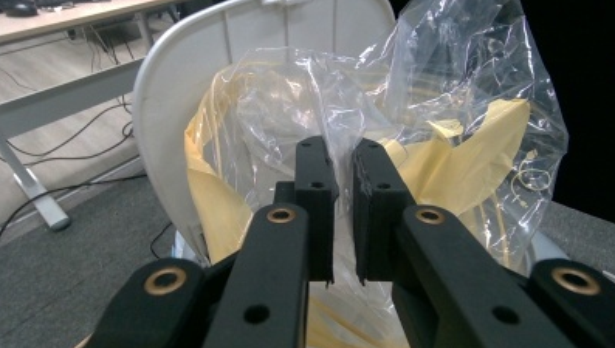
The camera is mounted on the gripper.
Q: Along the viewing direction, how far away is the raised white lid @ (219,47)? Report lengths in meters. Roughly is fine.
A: 0.15m from the camera.
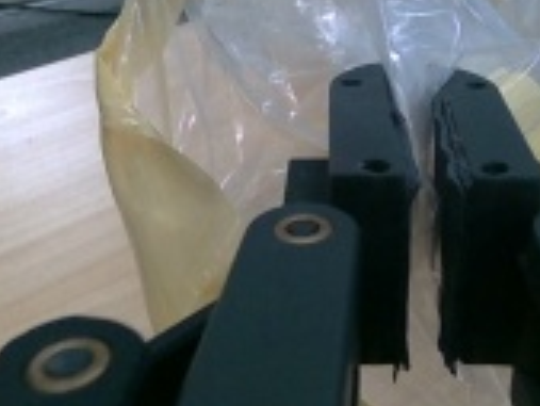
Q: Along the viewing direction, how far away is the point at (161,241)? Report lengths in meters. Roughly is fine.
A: 0.14m from the camera.
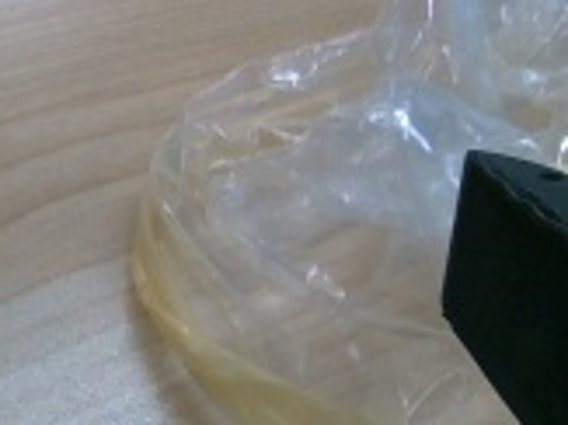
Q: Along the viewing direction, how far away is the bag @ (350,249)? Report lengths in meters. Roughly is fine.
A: 0.18m from the camera.
